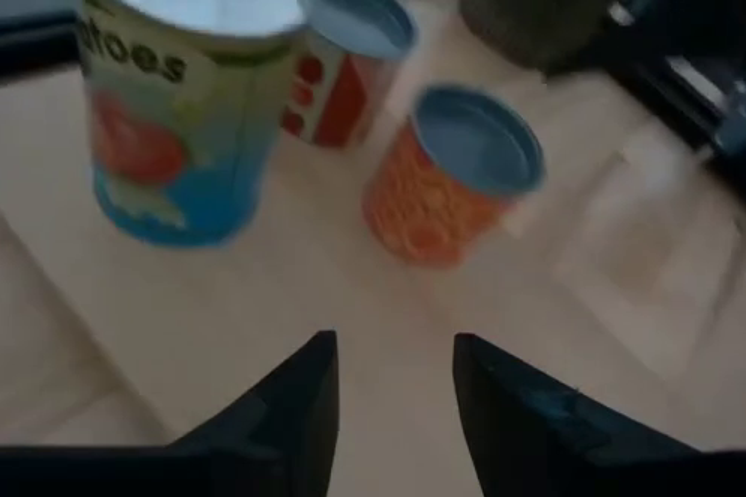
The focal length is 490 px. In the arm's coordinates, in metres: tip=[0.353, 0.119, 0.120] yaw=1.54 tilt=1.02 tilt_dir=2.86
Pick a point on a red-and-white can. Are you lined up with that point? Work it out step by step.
Red-and-white can: pixel (348, 68)
Spot straight below the gripper: (276, 477)
Error right in the image ≈ -0.005 m (measured parallel to the ground, though from here the point appears right of the landing spot)
Error up in the image ≈ 0.150 m
Image right, in the arm's axes = (cos(yaw), sin(yaw)) = (cos(1.54), sin(1.54)) = (0.031, 1.000)
Image up, in the arm's axes = (-sin(yaw), cos(yaw)) = (-1.000, 0.031)
Move = error right × image right + error up × image up = -0.005 × (0.031, 1.000) + 0.150 × (-1.000, 0.031) = (-0.150, 0.000) m
Target = tip + move = (0.353, 0.119) + (-0.150, 0.000) = (0.203, 0.119) m
Distance to move = √((-0.150)² + 0.000²) = 0.150 m
Lined up (within 0.02 m)? 0.150 ≥ 0.02, so no
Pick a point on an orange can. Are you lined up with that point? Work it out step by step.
Orange can: pixel (453, 171)
Spot straight below the gripper: (276, 477)
Error right in the image ≈ 0.037 m
Error up in the image ≈ 0.094 m
Image right, in the arm's axes = (cos(yaw), sin(yaw)) = (cos(1.54), sin(1.54)) = (0.031, 1.000)
Image up, in the arm's axes = (-sin(yaw), cos(yaw)) = (-1.000, 0.031)
Move = error right × image right + error up × image up = 0.037 × (0.031, 1.000) + 0.094 × (-1.000, 0.031) = (-0.093, 0.040) m
Target = tip + move = (0.353, 0.119) + (-0.093, 0.040) = (0.260, 0.159) m
Distance to move = √((-0.093)² + 0.040²) = 0.101 m
Lined up (within 0.02 m)? 0.101 ≥ 0.02, so no
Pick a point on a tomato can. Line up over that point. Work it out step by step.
Tomato can: pixel (182, 122)
Spot straight below the gripper: (276, 477)
Error right in the image ≈ -0.061 m
Error up in the image ≈ 0.068 m
Image right, in the arm's axes = (cos(yaw), sin(yaw)) = (cos(1.54), sin(1.54)) = (0.031, 1.000)
Image up, in the arm's axes = (-sin(yaw), cos(yaw)) = (-1.000, 0.031)
Move = error right × image right + error up × image up = -0.061 × (0.031, 1.000) + 0.068 × (-1.000, 0.031) = (-0.070, -0.059) m
Target = tip + move = (0.353, 0.119) + (-0.070, -0.059) = (0.283, 0.060) m
Distance to move = √((-0.070)² + (-0.059)²) = 0.092 m
Already lined up (within 0.02 m)? 0.092 ≥ 0.02, so no
